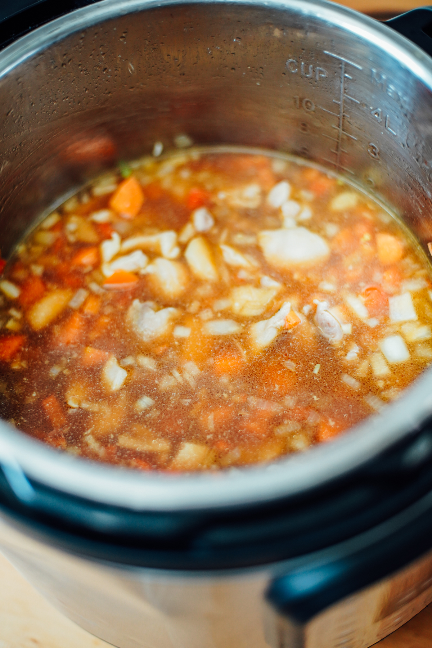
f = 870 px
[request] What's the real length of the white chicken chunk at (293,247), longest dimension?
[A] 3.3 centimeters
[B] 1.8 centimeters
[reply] A
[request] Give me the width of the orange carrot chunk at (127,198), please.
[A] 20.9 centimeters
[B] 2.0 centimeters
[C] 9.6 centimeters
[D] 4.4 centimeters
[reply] B
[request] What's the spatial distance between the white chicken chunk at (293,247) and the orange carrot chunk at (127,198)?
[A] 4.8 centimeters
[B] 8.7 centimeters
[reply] B
